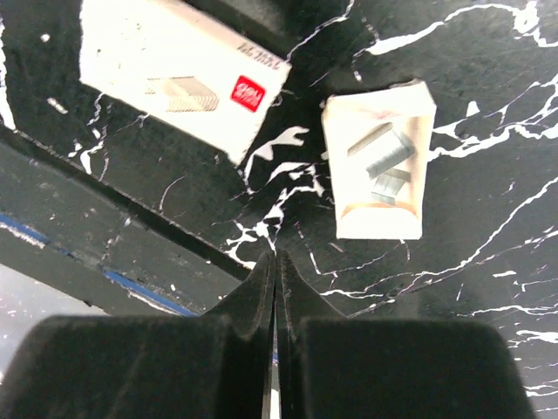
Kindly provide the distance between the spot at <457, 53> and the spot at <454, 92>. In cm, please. 1.1 centimetres
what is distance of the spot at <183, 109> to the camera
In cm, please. 10.1 centimetres
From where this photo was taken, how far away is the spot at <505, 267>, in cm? 15.0 centimetres
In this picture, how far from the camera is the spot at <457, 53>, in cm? 9.5 centimetres
